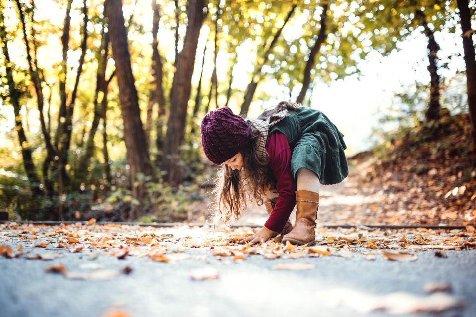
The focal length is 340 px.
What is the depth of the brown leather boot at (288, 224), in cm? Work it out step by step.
Edges: (268, 199), (287, 233)
Physical size ≈ 34.0 cm
Size in the image = √((287 − 268)² + (233 − 199)²) = 39 px
Depth = focal length × physical size ÷ size in the image = 340 × 34.0 ÷ 39 = 296.4 cm
